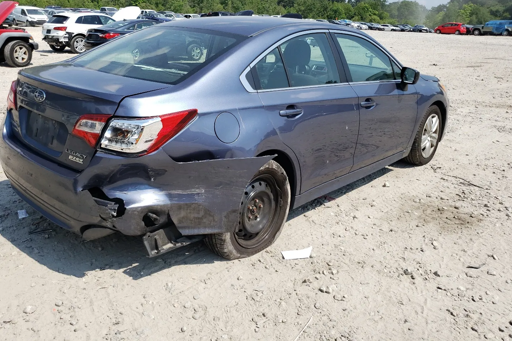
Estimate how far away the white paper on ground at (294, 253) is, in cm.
351.6
